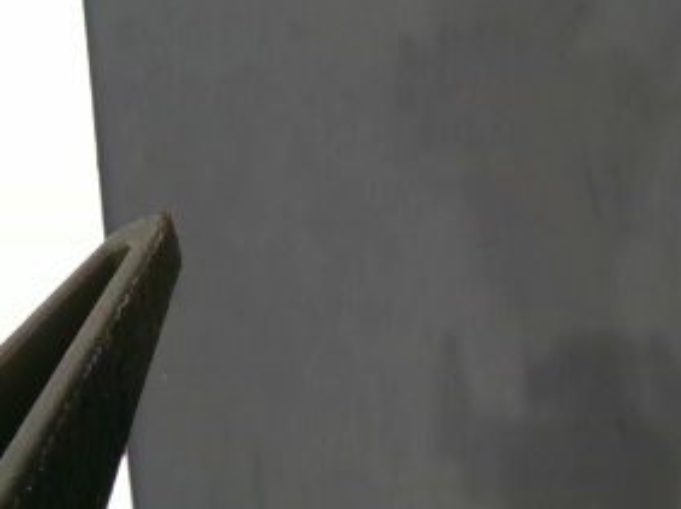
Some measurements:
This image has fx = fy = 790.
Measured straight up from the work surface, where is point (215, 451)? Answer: 0.0 cm
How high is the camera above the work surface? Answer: 41.7 cm
